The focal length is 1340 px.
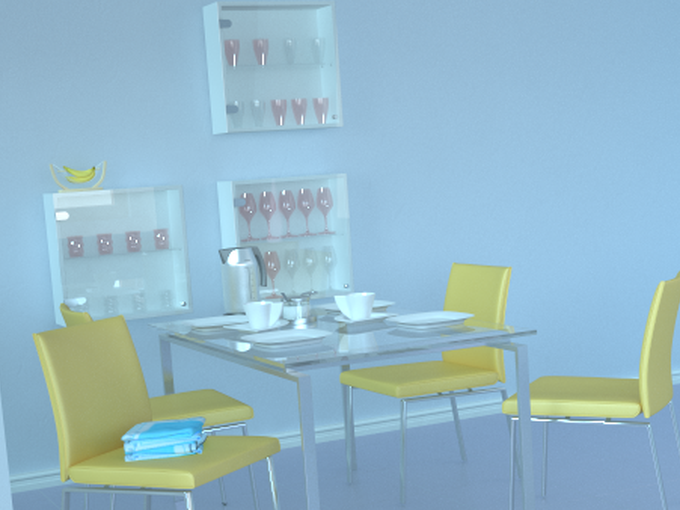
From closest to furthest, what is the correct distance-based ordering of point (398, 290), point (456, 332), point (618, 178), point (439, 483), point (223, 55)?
point (456, 332) → point (439, 483) → point (223, 55) → point (398, 290) → point (618, 178)

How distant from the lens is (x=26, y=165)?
4.65 m

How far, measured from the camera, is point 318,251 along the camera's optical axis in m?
4.94

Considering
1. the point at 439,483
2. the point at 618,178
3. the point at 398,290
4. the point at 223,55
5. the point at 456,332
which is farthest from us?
the point at 618,178

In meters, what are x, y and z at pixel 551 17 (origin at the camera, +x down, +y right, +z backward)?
(-0.96, 0.86, -5.50)

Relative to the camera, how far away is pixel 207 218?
4.92 meters

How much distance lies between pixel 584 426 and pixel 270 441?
6.67 feet

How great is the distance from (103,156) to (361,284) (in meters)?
1.11

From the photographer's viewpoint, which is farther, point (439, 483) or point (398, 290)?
point (398, 290)

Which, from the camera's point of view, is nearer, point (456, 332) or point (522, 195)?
point (456, 332)

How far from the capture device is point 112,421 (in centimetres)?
346

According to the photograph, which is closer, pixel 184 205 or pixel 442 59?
pixel 184 205

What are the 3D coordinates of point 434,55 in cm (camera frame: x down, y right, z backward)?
(-78, 37, -529)

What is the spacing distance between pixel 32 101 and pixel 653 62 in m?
2.63

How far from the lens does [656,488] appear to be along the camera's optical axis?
409 centimetres

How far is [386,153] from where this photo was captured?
17.1ft

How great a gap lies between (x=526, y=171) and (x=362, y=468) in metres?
1.53

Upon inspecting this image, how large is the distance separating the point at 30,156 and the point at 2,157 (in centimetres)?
10

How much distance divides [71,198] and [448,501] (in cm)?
162

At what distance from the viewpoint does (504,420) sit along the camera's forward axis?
17.4 ft

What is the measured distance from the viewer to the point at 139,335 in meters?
4.83

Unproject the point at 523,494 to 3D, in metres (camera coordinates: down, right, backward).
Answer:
(0.64, 0.50, -3.56)

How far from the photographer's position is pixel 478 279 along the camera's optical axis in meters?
4.42
